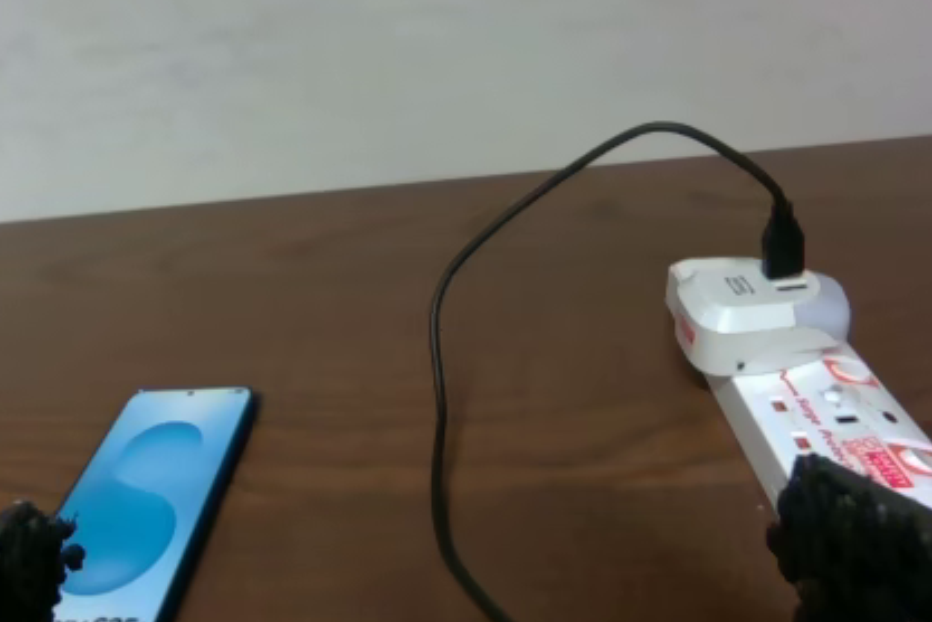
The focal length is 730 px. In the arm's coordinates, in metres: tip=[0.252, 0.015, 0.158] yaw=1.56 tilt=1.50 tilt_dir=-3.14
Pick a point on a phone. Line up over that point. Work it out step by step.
Phone: pixel (144, 497)
Going straight down, the gripper lands: below the image
Gap right in the image ≈ -0.131 m
Gap up in the image ≈ 0.174 m
Image right, in the arm's axes = (cos(yaw), sin(yaw)) = (cos(1.56), sin(1.56)) = (0.011, 1.000)
Image up, in the arm's axes = (-sin(yaw), cos(yaw)) = (-1.000, 0.011)
Move = gap right × image right + gap up × image up = -0.131 × (0.011, 1.000) + 0.174 × (-1.000, 0.011) = (-0.175, -0.129) m
New position = tip + move = (0.252, 0.015) + (-0.175, -0.129) = (0.077, -0.114) m
Distance to move = √((-0.175)² + (-0.129)²) = 0.217 m
Lined up before moving (within 0.02 m)? 0.217 ≥ 0.02, so no
